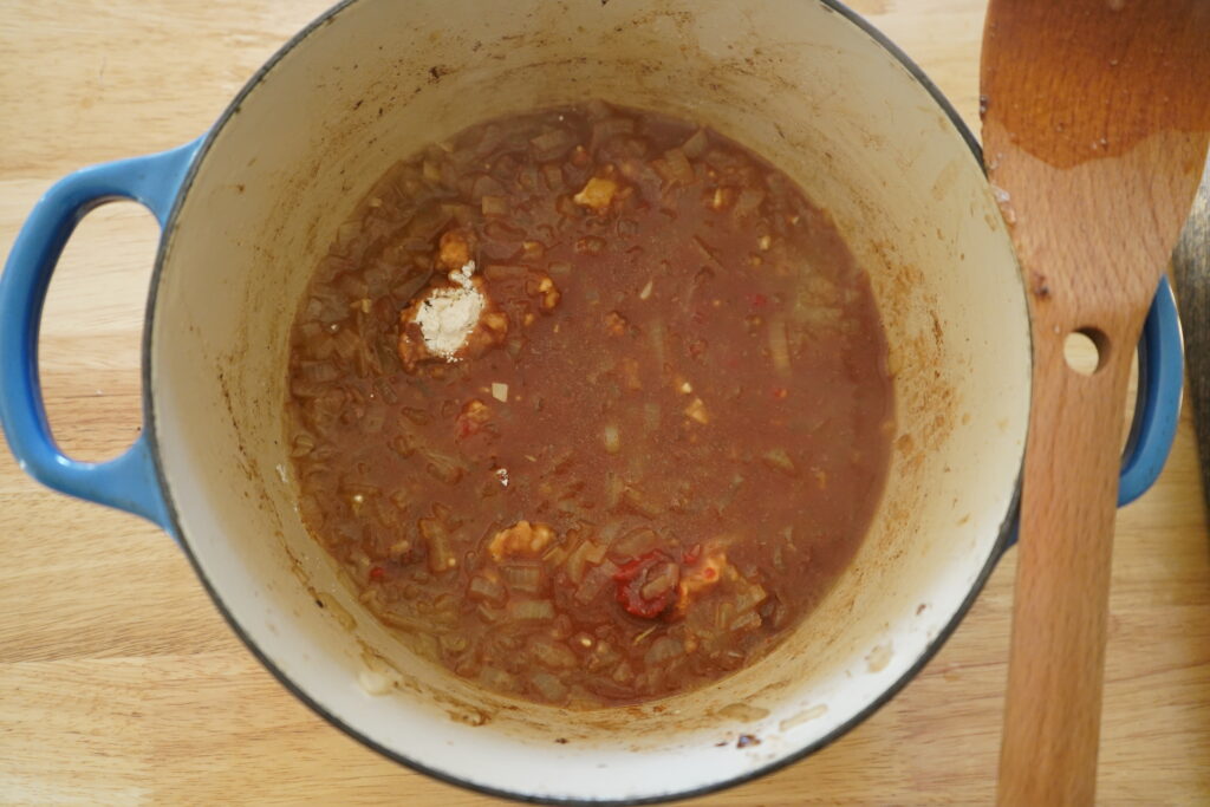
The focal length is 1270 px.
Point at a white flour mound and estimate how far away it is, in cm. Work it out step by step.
Location: (450, 314)
Edge pixels: (434, 353), (473, 261)
Size in pixels = √((473 − 434)² + (353 − 261)²) = 100 px
Actual size ≈ 3.5 cm
Depth = focal length × actual size ÷ size in pixels = 1270 × 3.5 ÷ 100 = 44.5 cm
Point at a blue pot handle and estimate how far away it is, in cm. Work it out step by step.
Location: (1152, 401)
Edge pixels: (1123, 505), (1171, 287)
Size in pixels = √((1171 − 1123)² + (505 − 287)²) = 223 px
Actual size ≈ 6.6 cm
Depth = focal length × actual size ÷ size in pixels = 1270 × 6.6 ÷ 223 = 37.6 cm
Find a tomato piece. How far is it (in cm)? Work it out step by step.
Location: (648, 585)
Edge pixels: (626, 612), (667, 555)
Size in pixels = √((667 − 626)² + (612 − 555)²) = 70 px
Actual size ≈ 2.4 cm
Depth = focal length × actual size ÷ size in pixels = 1270 × 2.4 ÷ 70 = 43.5 cm
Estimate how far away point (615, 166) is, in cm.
46.3
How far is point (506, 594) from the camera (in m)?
0.44
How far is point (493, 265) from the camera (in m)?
0.45
